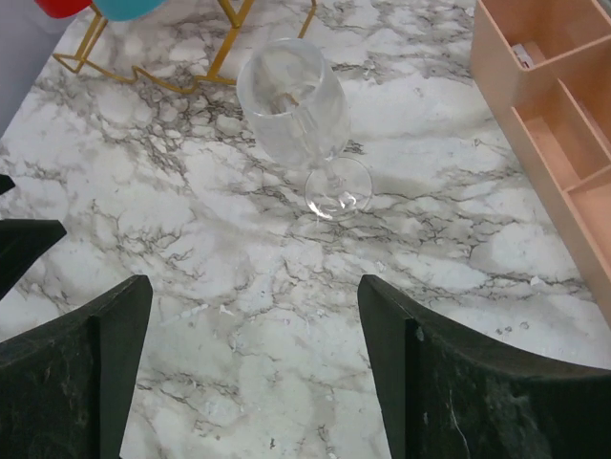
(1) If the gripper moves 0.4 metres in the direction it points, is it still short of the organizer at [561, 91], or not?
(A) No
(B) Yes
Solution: (A)
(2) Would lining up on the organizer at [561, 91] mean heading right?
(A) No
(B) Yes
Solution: (B)
